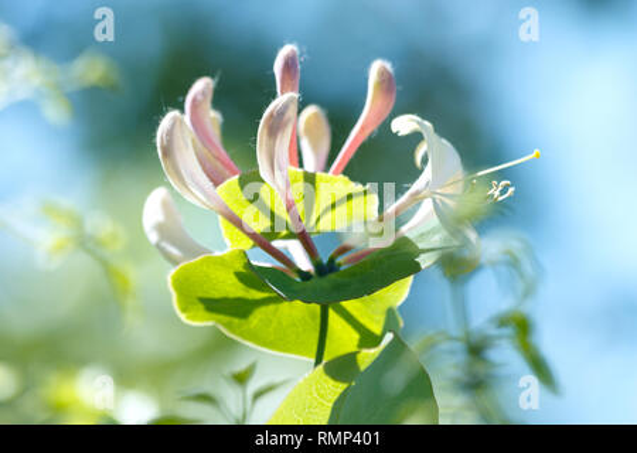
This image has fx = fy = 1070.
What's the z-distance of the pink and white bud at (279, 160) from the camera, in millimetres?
239 mm

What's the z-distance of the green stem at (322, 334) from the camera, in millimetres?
246 mm

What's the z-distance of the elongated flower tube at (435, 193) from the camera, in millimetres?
245 mm

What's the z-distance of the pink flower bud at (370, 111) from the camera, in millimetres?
280 mm

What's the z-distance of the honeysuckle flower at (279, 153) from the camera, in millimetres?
238 mm

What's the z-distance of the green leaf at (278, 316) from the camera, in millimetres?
266 mm

